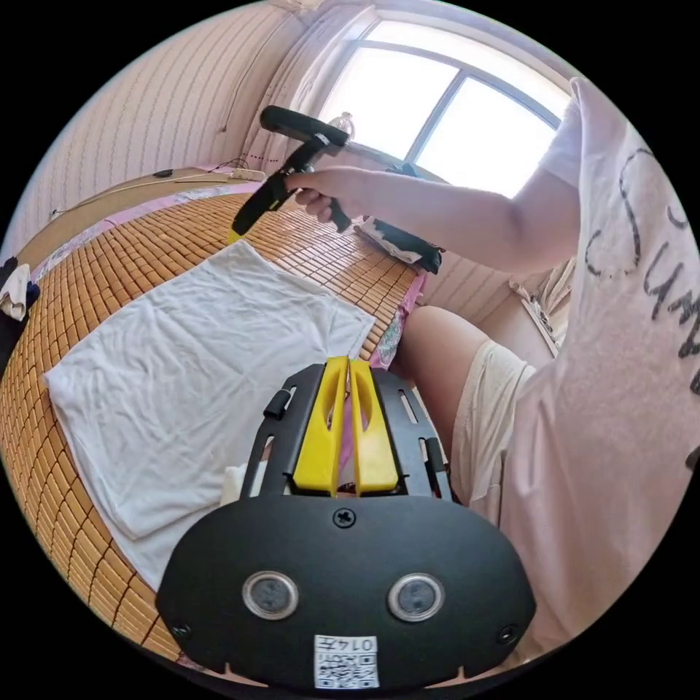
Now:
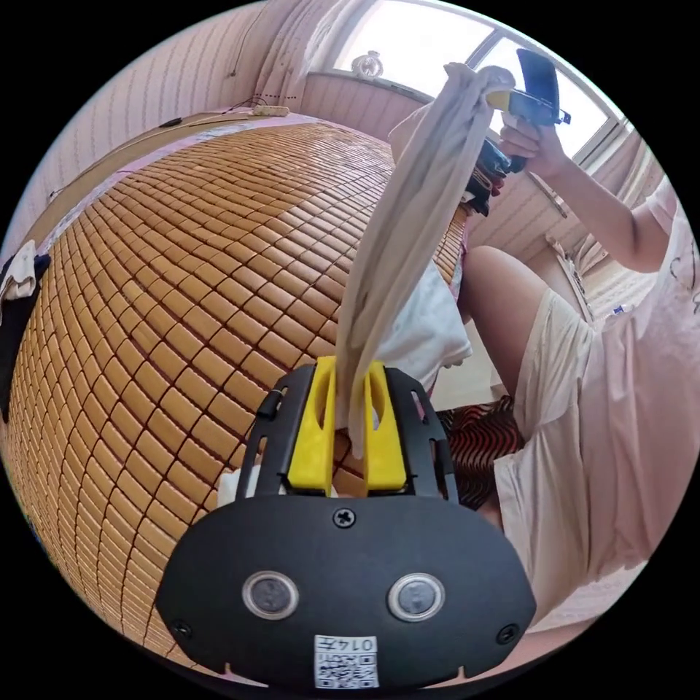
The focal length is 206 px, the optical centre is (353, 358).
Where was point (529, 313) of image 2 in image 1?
[461, 374]
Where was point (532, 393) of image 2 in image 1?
[465, 463]
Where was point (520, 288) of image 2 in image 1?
[454, 348]
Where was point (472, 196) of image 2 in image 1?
[419, 256]
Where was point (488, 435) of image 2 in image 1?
hidden
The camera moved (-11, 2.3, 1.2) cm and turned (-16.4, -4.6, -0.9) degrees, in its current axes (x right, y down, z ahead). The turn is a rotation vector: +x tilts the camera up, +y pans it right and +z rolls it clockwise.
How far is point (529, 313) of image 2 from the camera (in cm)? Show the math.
Match in image 1: (461, 374)
Lens distortion: too large to triangulate
Depth ≈ 28.4 cm
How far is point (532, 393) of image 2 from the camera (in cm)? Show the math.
Match in image 1: (465, 463)
Lens distortion: too large to triangulate
Depth ≈ 25.5 cm
